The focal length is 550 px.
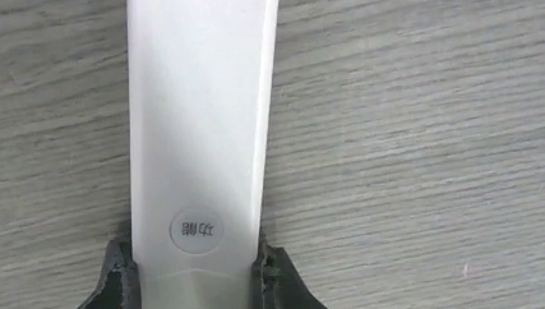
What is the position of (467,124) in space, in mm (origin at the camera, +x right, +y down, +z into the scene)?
(51, -8, 151)

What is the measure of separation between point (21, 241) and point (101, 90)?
0.158 feet

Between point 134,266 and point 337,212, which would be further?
point 337,212

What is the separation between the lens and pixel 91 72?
130mm

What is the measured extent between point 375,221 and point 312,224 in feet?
0.060

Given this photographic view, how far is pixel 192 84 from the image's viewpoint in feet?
0.348

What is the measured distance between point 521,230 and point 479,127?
0.037 metres

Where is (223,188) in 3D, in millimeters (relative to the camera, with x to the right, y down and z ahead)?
(-10, 7, 115)

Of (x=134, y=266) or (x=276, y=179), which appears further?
(x=276, y=179)

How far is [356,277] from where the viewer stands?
0.536 ft

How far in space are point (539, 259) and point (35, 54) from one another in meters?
0.153

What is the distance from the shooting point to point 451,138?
152 millimetres

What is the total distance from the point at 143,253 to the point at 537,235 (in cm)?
11.7

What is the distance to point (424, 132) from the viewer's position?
150mm

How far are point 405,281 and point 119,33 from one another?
0.107 m

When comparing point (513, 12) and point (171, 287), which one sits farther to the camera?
point (513, 12)

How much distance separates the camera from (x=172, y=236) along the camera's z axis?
0.117 m

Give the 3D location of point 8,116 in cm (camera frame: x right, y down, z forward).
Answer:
(-6.5, -0.9, 13.0)

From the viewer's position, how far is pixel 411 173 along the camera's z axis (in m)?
0.154

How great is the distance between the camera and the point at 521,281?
17.3 cm

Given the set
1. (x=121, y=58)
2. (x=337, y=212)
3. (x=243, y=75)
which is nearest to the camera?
(x=243, y=75)

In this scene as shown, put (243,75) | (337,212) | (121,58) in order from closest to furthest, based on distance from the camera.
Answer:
(243,75)
(121,58)
(337,212)

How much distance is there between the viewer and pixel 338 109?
5.66 inches
